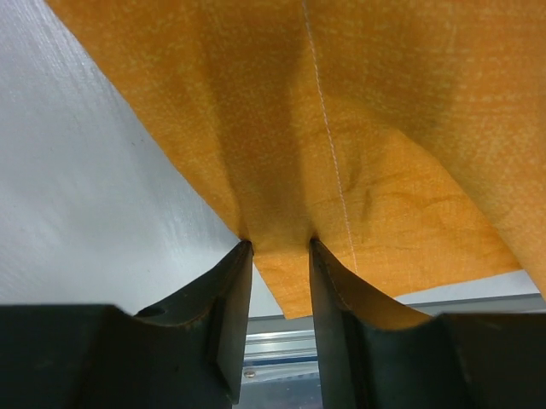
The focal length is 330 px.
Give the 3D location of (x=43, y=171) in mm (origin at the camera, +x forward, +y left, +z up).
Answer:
(106, 75, 11)

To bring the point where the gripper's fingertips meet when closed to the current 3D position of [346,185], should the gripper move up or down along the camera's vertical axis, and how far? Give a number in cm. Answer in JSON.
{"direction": "up", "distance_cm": 2.7}

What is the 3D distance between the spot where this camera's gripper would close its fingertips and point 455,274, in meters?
0.104

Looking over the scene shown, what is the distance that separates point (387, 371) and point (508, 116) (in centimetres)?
9.3

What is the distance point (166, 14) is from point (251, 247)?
3.38 inches

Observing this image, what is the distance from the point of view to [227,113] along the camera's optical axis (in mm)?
97

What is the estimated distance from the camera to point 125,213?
125mm

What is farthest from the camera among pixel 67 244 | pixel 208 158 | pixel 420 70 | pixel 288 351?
pixel 288 351

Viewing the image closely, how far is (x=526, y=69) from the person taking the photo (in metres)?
0.090

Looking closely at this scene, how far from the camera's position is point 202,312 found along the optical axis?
2.79 inches

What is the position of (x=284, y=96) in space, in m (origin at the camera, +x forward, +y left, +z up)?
(0.095, -0.002, 0.031)

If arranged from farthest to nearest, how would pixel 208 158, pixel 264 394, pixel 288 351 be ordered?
pixel 264 394 → pixel 288 351 → pixel 208 158

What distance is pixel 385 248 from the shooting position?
6.26 inches

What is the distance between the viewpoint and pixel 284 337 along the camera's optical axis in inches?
9.68

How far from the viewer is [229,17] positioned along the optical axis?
76 millimetres

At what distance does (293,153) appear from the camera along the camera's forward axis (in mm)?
110

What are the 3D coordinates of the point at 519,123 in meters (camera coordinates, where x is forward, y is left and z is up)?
(0.102, -0.075, 0.025)

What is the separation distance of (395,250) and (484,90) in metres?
0.087

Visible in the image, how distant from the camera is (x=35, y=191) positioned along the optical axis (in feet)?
0.369

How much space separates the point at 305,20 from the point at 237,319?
7.9 cm

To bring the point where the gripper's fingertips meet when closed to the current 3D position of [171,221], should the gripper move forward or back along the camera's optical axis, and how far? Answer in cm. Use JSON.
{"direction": "back", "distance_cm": 1.8}

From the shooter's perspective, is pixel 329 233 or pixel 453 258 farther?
pixel 453 258

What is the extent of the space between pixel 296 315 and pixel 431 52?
161 mm

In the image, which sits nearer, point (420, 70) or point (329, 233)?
point (420, 70)

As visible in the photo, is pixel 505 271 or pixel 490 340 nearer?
pixel 490 340

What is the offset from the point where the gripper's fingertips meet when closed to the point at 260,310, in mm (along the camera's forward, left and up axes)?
(57, 11, -46)

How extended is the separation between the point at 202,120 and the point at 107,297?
12.9 centimetres
